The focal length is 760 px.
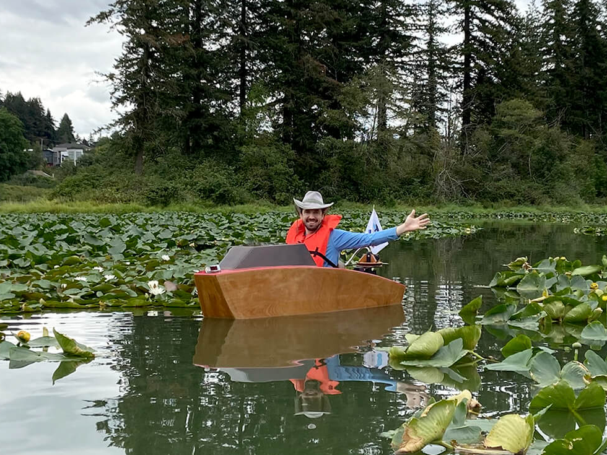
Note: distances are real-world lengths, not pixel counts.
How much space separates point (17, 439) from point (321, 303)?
340cm

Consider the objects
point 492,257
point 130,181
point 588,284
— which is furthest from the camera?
point 130,181

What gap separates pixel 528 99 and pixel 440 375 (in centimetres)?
2956

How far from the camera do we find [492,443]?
269 cm

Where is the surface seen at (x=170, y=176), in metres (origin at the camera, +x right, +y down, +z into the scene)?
(-4.58, -1.77, 26.17)

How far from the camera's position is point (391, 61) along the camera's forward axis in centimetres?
3002

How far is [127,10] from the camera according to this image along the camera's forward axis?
84.2 ft

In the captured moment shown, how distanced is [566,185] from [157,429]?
28889mm

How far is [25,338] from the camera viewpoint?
4406mm

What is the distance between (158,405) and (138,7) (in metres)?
24.0

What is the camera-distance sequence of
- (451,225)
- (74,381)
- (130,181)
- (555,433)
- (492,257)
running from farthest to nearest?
(130,181) > (451,225) > (492,257) > (74,381) > (555,433)

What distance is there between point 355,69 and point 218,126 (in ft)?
20.6

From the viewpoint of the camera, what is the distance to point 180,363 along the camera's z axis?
4.38m

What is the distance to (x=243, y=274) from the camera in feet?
18.1

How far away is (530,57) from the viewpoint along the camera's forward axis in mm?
32326

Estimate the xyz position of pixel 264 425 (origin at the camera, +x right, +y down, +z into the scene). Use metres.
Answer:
(-0.16, 0.81, 3.19)

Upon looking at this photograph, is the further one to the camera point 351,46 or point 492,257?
point 351,46

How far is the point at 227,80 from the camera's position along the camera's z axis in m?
28.0

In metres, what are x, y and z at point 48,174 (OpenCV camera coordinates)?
(-19.46, -4.12, 58.42)

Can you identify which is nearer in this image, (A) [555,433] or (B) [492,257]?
(A) [555,433]

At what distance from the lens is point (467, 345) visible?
168 inches

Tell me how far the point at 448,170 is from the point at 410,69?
5088 millimetres

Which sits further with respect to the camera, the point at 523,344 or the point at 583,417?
the point at 523,344
